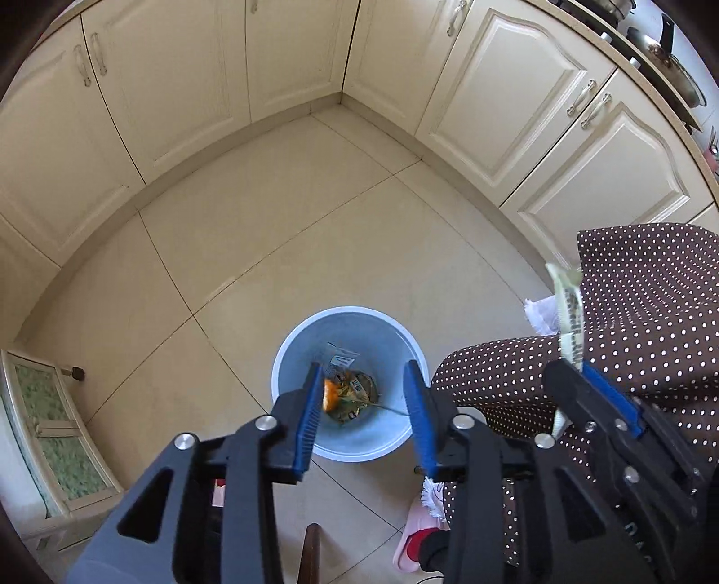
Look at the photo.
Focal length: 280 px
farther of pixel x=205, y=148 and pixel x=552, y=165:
Pixel x=205, y=148.
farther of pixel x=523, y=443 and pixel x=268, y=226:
Pixel x=268, y=226.
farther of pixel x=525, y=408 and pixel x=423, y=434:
Pixel x=525, y=408.
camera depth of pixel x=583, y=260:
0.34 m.
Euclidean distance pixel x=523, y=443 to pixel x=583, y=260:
0.42 m.
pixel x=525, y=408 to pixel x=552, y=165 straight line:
0.69 m.
